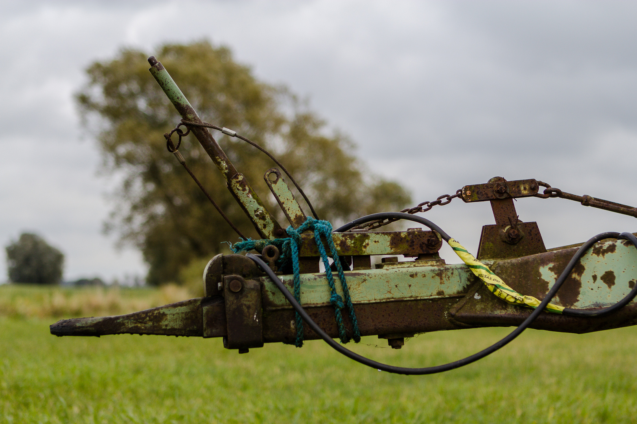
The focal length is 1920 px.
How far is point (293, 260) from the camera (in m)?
4.014
